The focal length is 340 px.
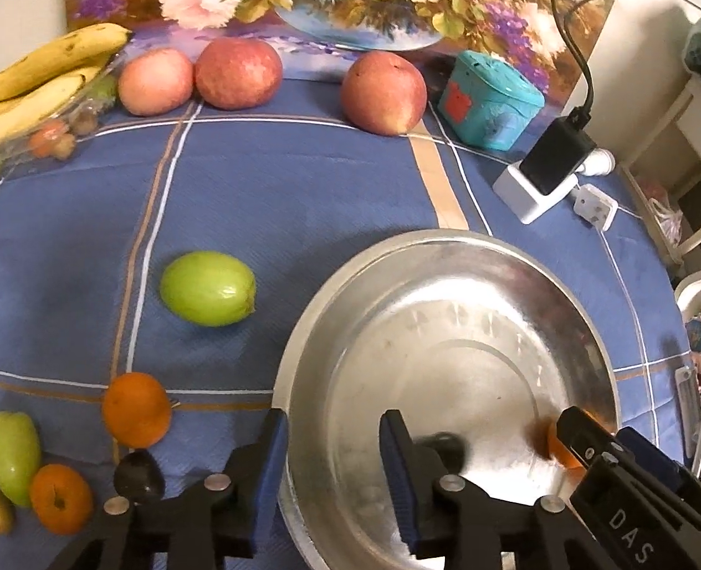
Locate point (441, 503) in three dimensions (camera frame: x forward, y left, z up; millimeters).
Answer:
(68, -23, -52)

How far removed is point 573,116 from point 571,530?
277 mm

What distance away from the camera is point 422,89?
0.823ft

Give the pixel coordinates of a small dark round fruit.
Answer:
(443, 446)

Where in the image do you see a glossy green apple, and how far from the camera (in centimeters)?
[208, 288], 15.0 centimeters

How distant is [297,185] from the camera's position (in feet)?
0.747

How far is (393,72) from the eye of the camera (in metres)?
0.235

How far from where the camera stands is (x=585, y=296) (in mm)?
254

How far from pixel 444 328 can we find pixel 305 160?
155mm

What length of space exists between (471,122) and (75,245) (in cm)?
34.6

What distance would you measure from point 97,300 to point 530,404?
281mm

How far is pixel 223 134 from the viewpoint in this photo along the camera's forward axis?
24.1cm

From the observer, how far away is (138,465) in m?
0.118

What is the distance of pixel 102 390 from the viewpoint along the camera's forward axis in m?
0.140

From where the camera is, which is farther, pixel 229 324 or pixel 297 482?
pixel 229 324

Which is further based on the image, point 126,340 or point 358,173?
point 358,173

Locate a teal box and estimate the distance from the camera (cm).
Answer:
[490,99], 25.9 cm

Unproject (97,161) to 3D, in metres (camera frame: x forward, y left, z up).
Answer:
(0.208, 0.202, 0.110)

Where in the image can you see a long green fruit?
(13,457)

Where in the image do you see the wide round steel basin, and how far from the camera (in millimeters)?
[595, 349], 193 millimeters

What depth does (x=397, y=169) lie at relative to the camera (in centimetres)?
25.8

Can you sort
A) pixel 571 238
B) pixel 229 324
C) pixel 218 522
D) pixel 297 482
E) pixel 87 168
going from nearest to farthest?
pixel 218 522 < pixel 297 482 < pixel 229 324 < pixel 87 168 < pixel 571 238
